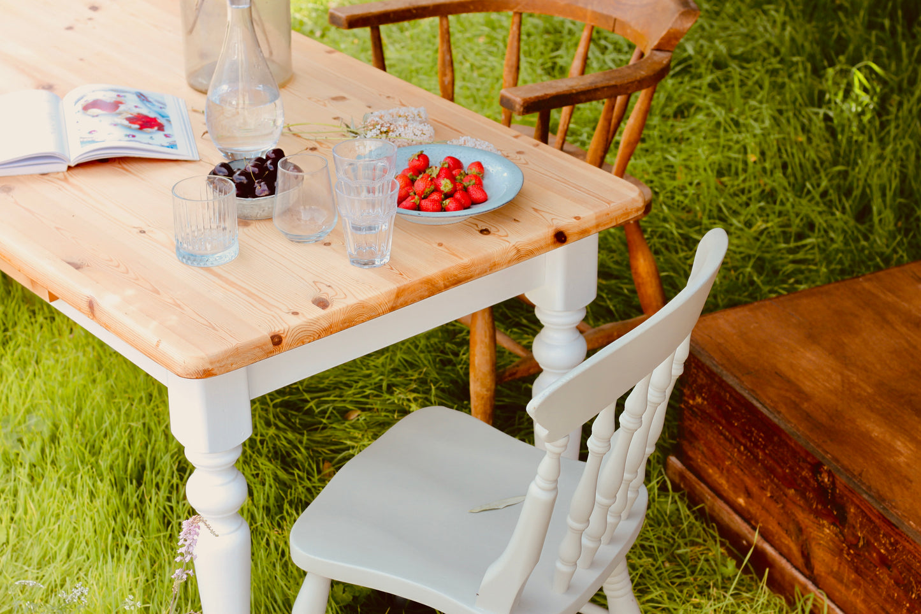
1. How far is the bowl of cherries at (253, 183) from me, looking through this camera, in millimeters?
Roughly 2093 mm.
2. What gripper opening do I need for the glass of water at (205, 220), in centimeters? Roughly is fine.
Roughly 9 cm.
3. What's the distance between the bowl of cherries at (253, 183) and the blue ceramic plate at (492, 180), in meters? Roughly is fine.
Roughly 0.36 m.
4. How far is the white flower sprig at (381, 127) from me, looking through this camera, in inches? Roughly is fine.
Roughly 92 in.
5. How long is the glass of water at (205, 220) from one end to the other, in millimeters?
Roughly 125 mm.
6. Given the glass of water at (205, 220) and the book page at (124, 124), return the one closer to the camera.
The glass of water.
